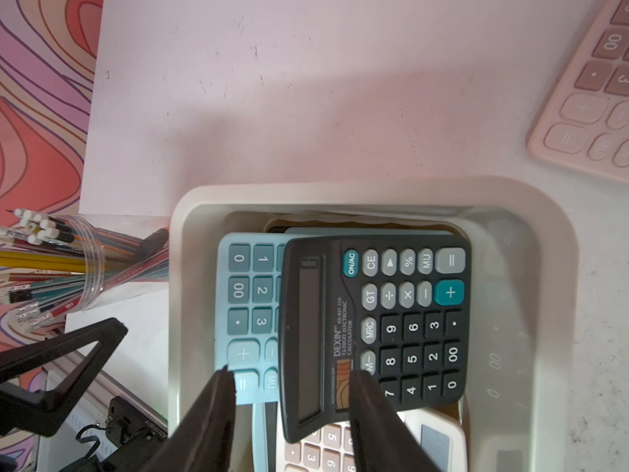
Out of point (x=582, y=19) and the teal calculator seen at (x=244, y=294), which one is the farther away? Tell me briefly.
The farther one is point (x=582, y=19).
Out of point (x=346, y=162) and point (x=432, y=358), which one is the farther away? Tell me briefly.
The farther one is point (x=346, y=162).
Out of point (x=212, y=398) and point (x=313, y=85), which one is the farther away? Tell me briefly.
The farther one is point (x=313, y=85).
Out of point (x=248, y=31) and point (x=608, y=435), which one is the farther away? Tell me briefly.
The farther one is point (x=248, y=31).
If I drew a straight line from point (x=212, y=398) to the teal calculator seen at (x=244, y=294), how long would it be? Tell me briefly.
Straight line: 9.7 cm.
